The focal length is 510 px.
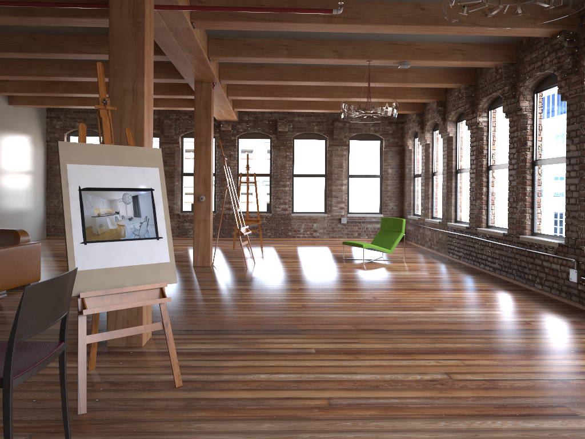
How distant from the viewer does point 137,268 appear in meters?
3.25

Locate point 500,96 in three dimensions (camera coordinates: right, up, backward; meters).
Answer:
(3.32, 1.59, -8.08)

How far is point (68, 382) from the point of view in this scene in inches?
131

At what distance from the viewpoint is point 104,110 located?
3.40 meters

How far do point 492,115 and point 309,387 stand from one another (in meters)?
6.63

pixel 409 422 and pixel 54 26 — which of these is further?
pixel 54 26

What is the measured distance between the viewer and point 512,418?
2.85 meters

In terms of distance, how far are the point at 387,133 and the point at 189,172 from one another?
5360 mm

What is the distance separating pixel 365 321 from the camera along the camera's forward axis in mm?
4971

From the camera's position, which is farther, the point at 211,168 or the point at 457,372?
the point at 211,168

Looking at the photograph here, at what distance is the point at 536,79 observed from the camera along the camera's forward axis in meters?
6.81

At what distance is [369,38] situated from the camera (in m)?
6.98

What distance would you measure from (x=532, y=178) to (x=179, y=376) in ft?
18.8

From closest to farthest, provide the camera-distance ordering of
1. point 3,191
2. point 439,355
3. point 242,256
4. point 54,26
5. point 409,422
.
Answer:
point 409,422
point 439,355
point 54,26
point 242,256
point 3,191

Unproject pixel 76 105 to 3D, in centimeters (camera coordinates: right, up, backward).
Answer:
(-481, 201, -1125)

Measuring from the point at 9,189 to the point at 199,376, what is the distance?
9.78m

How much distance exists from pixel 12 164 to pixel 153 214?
31.7 ft

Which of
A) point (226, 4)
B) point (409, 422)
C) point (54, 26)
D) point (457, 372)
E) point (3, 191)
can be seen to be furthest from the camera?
point (3, 191)

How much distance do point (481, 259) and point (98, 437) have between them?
712cm

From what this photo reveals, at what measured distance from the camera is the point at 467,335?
4.51 meters

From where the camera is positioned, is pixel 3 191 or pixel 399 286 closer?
pixel 399 286

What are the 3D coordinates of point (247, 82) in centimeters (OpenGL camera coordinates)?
(-77, 194, -859)

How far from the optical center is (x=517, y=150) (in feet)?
23.5
